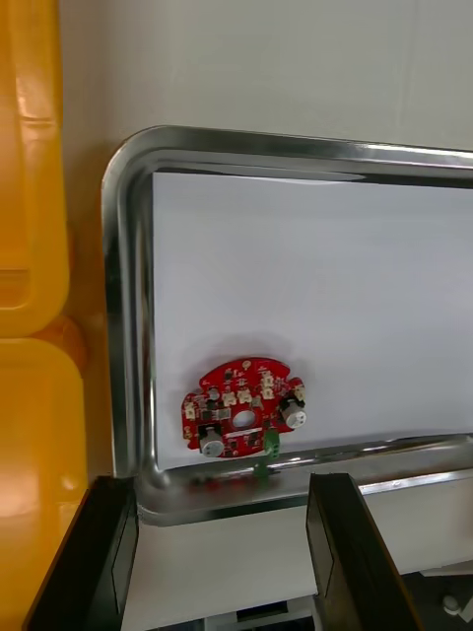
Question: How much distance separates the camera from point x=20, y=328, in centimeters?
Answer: Roughly 17.5 centimeters.

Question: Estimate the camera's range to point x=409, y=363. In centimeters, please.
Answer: Looks like 31.8 centimeters.

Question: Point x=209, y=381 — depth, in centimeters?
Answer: It's 26.3 centimeters away.

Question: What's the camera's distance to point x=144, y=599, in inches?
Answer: It's 12.7 inches away.

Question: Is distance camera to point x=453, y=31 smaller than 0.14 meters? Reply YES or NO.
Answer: NO

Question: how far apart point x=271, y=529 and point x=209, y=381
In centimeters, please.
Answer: That's roughly 16.8 centimeters.

